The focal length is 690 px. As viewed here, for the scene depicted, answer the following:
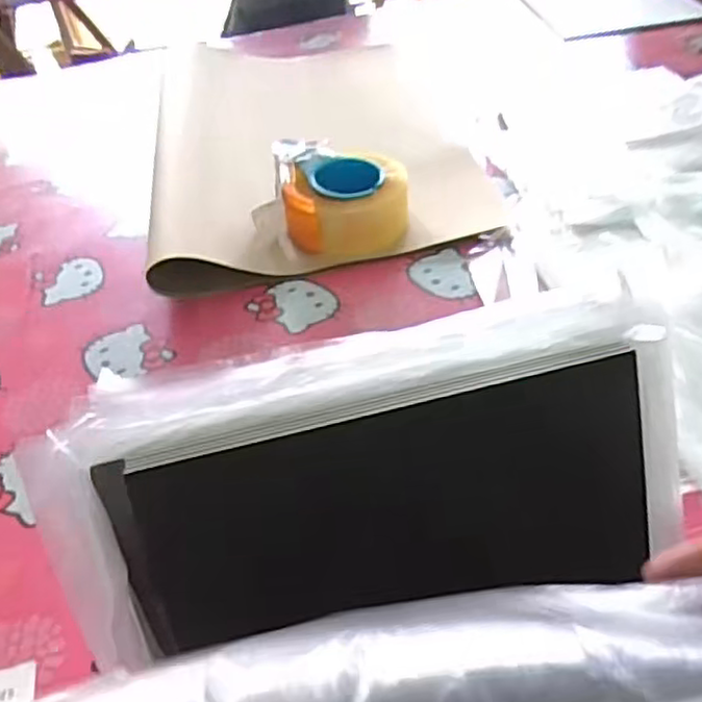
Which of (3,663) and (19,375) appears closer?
(3,663)

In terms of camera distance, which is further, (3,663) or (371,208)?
(371,208)

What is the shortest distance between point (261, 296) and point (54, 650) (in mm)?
359

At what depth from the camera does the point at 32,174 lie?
3.120 ft

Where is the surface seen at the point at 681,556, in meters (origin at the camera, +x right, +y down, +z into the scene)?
(0.134, 0.083, 0.280)

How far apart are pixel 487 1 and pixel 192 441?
1234 millimetres

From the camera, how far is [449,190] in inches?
30.60

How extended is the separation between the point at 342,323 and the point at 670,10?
87.0 cm

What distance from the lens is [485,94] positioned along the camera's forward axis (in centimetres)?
96.8

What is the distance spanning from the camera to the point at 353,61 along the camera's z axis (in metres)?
1.155

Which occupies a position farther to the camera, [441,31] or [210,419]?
[441,31]

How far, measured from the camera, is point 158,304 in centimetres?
69.3

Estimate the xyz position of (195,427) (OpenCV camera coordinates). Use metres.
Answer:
(-0.074, 0.036, 0.328)

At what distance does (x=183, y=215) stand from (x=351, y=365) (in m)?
0.468

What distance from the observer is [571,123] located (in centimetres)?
83.7

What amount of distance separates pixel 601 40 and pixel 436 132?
0.372 metres

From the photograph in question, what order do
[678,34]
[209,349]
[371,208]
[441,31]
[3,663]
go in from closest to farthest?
1. [3,663]
2. [209,349]
3. [371,208]
4. [678,34]
5. [441,31]

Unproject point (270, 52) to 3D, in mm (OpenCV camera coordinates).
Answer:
(-141, -521, 1204)

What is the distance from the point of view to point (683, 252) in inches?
23.44

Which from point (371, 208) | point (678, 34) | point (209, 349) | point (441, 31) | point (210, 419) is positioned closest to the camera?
point (210, 419)

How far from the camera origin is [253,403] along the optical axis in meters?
0.330

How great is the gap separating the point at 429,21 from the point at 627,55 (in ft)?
1.363

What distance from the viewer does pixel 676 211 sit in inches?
25.33
